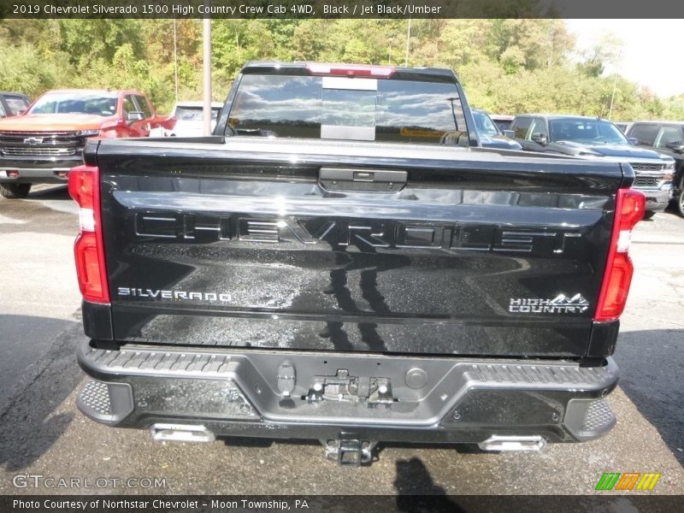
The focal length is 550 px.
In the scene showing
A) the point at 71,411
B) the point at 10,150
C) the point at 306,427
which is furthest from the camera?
the point at 10,150

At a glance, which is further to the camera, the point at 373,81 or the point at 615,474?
the point at 373,81

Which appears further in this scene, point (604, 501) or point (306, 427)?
point (604, 501)

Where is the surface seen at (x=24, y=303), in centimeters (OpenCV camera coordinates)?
(-313, 47, 539)

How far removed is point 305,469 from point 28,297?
3985mm

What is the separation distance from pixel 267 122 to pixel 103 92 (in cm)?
951

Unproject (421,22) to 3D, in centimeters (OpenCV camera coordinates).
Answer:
(870, -2572, 6019)

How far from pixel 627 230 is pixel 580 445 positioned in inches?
69.4

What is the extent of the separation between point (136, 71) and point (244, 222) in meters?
46.2

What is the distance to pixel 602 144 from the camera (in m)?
11.0

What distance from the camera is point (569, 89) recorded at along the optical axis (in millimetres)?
46844

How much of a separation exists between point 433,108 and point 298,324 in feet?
7.80

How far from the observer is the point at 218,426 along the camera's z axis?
2.27 metres

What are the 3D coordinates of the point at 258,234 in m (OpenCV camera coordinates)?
(-0.33, -0.09, 2.16)

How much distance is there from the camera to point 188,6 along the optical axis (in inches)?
1769

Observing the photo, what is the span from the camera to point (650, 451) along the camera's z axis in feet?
11.1

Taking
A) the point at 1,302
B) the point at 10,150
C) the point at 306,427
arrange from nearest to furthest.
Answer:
1. the point at 306,427
2. the point at 1,302
3. the point at 10,150

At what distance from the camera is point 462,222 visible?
218cm

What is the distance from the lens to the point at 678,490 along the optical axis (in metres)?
3.01

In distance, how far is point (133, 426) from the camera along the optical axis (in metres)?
2.32

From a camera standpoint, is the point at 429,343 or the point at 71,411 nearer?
the point at 429,343

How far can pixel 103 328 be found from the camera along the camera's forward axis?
2.28 m

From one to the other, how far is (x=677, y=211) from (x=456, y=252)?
12.8 meters
